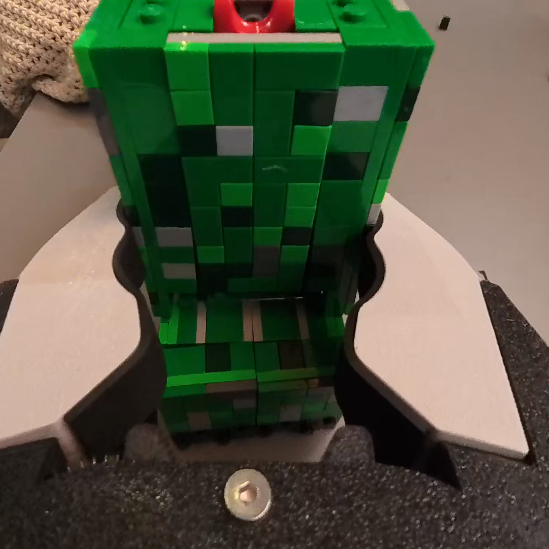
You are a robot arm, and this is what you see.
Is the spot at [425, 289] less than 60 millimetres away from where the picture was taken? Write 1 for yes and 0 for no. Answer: 0
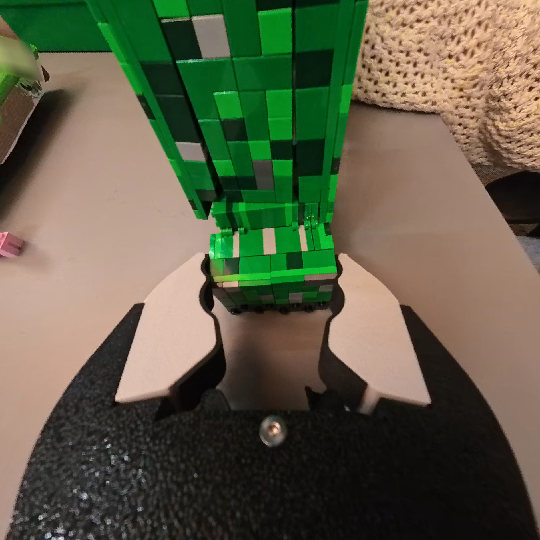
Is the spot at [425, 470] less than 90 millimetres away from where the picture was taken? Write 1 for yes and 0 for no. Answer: 1
